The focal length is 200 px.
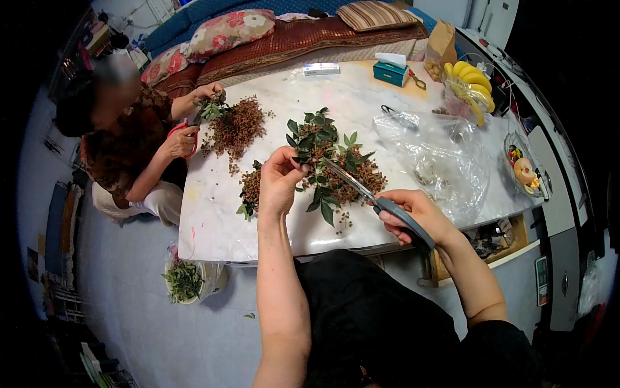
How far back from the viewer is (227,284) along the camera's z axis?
33.71 inches

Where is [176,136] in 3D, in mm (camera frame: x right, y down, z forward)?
(-430, -197, 449)

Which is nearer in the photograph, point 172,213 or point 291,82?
point 172,213

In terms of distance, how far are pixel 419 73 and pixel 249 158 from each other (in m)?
0.740

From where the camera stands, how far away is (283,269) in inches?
12.19

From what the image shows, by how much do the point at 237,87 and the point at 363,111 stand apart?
1.825 ft

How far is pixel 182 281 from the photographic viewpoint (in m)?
0.644

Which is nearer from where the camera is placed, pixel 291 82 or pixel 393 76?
pixel 393 76

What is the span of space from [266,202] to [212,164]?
14.96 inches

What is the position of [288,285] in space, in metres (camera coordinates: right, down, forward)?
(-0.053, 0.135, 0.303)

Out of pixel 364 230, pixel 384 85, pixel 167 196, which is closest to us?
pixel 364 230

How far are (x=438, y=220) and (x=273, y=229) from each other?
25.3 centimetres

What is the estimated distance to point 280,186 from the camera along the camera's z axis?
1.028 ft

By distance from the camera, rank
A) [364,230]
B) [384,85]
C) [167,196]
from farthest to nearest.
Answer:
[384,85] > [167,196] > [364,230]

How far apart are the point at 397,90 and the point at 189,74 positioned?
1.314m

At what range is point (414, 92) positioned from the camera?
586mm

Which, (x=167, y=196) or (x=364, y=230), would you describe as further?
(x=167, y=196)

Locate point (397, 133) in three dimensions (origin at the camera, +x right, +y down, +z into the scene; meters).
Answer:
(0.214, -0.194, 0.502)

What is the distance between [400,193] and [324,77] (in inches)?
24.37

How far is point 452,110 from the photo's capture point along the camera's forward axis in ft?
1.563

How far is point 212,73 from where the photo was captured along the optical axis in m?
0.906

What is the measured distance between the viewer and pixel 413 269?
78.1 cm

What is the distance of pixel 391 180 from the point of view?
1.580 feet
